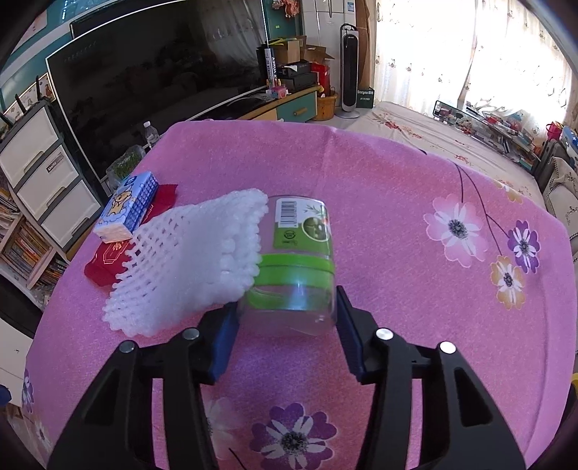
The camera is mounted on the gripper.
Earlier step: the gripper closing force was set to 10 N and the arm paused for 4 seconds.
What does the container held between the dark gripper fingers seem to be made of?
Clear plastic
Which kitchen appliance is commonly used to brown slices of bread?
A toaster
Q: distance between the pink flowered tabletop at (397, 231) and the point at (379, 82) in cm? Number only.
260.0
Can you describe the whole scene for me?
Dark gripper fingers reach over a pink-purple, flower-patterned surface and hold a clear container with green markings. A white, bumpy-textured object sits to its left, beside a small blue and white box and a dark red item. Behind the table are a large dark screen, a drawer unit, assorted boxes and a bright curtained window.
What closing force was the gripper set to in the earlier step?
10 N
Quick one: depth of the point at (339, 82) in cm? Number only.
169.5
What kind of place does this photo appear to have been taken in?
A cluttered indoor room
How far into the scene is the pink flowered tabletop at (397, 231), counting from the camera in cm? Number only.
16.1
